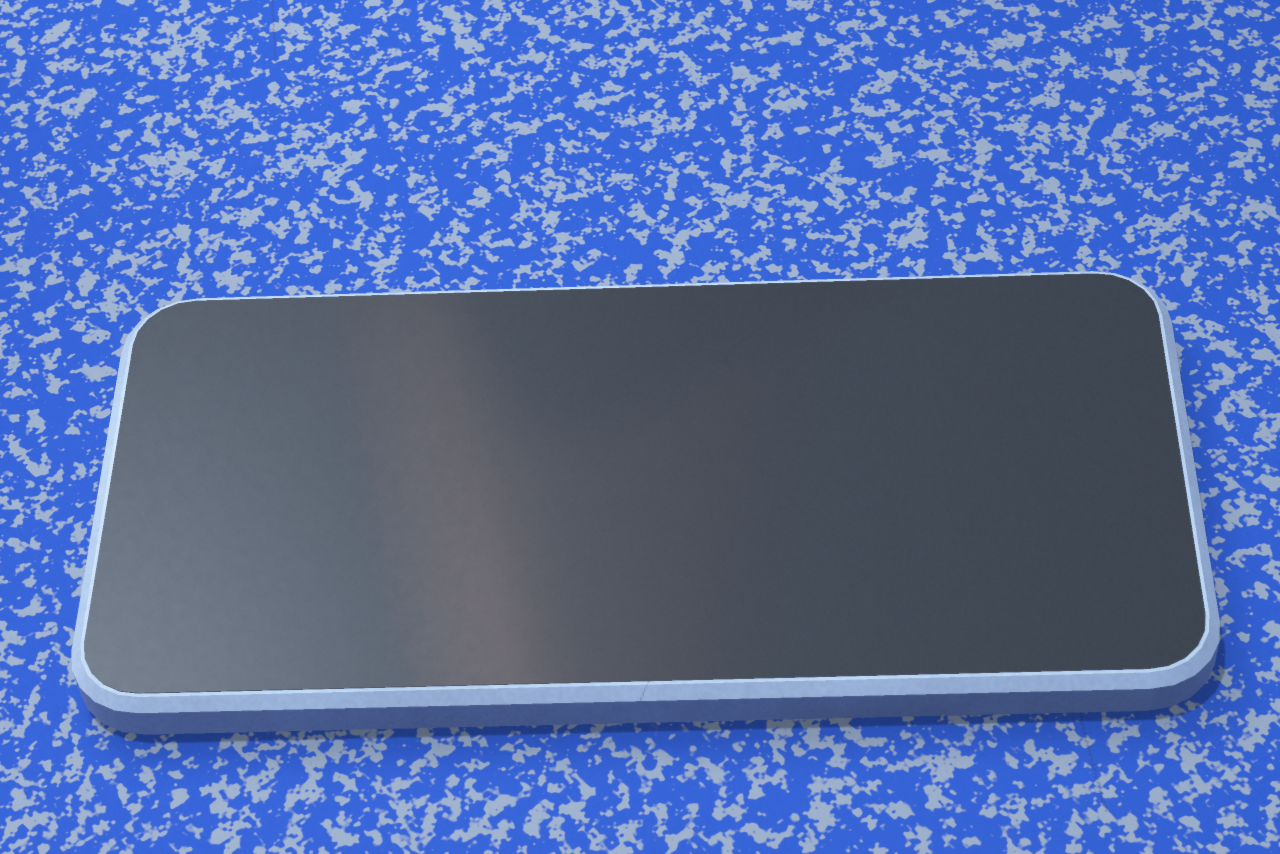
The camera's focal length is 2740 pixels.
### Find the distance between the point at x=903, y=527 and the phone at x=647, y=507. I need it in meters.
0.034 meters

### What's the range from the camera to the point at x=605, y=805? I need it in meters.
0.348 meters

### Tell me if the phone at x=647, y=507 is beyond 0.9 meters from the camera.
No

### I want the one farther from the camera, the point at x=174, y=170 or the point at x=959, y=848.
The point at x=174, y=170

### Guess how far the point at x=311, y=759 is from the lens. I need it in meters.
0.355 meters

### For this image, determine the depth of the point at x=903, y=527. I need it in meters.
0.364 meters

